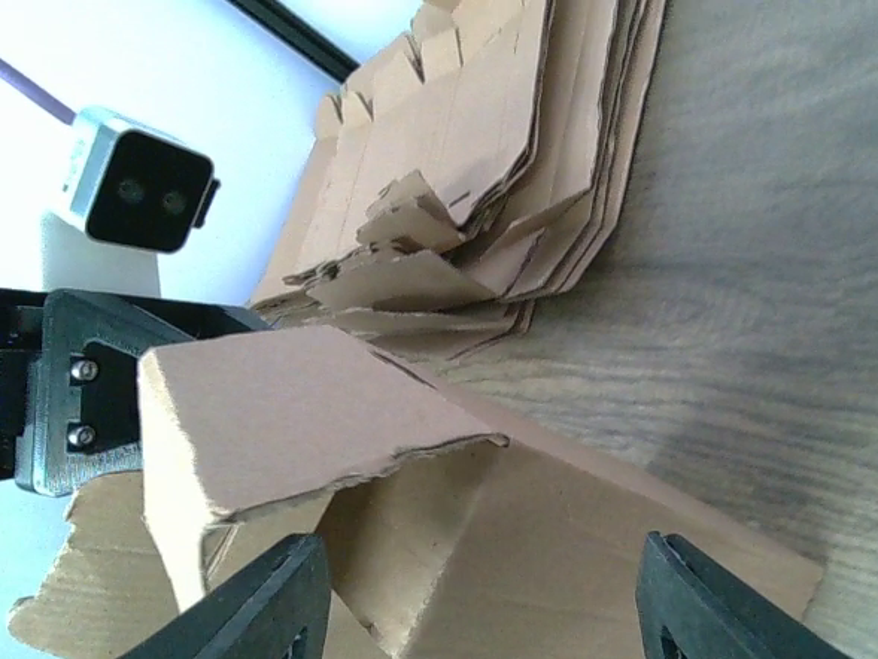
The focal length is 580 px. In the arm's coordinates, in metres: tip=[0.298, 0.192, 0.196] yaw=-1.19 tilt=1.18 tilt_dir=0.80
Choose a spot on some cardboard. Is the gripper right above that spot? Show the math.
Cardboard: at (509, 528)
Where the gripper would land: (850, 655)
Gap right in the image ≈ -0.009 m
Gap up in the image ≈ 0.011 m
Image right, in the arm's axes = (cos(yaw), sin(yaw)) = (cos(-1.19), sin(-1.19)) = (0.372, -0.928)
Image up, in the arm's axes = (-sin(yaw), cos(yaw)) = (0.928, 0.372)
Move = gap right × image right + gap up × image up = -0.009 × (0.372, -0.928) + 0.011 × (0.928, 0.372) = (0.007, 0.012) m
Target = tip + move = (0.298, 0.192) + (0.007, 0.012) = (0.305, 0.204) m
Length of the move = √(0.007² + 0.012²) = 0.014 m
Lined up (within 0.02 m)? 0.014 < 0.02, so yes
